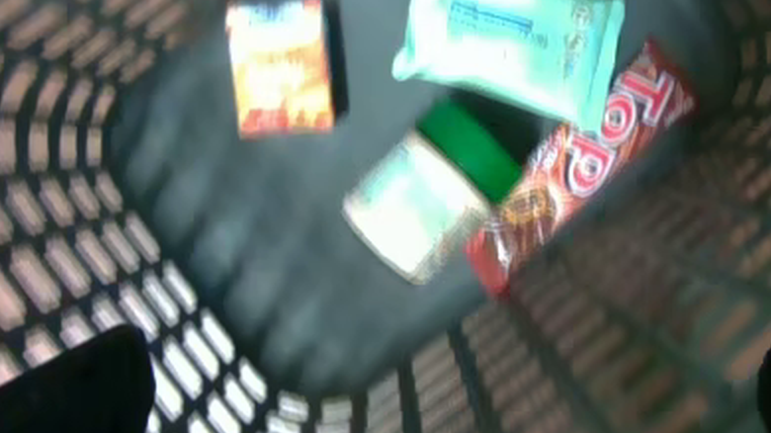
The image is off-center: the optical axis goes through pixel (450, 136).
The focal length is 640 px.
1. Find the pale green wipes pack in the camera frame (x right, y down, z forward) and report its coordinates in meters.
[0.032, -0.065, 0.376]
